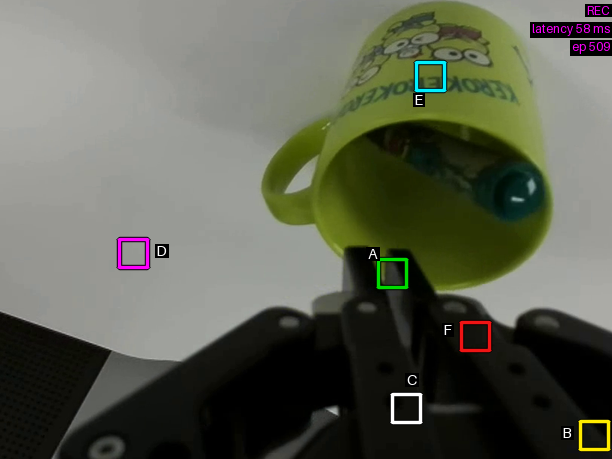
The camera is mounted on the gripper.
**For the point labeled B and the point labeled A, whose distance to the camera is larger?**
the point labeled A

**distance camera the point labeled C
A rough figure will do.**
89 mm

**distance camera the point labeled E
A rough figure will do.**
190 mm

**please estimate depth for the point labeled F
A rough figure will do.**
116 mm

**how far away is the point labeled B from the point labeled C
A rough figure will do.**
26 mm

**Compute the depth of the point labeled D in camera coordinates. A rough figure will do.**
415 mm

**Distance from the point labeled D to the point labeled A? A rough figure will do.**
294 mm

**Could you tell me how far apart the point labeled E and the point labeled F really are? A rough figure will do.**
105 mm

